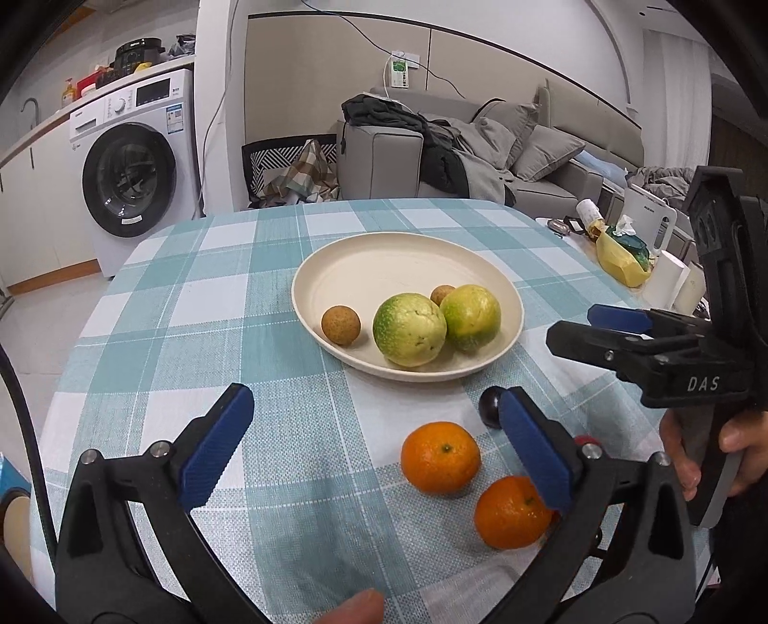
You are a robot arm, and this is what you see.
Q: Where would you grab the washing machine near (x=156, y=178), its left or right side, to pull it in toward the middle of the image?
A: right
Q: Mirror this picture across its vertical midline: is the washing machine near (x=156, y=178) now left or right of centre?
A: right
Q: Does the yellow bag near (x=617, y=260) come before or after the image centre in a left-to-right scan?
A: after
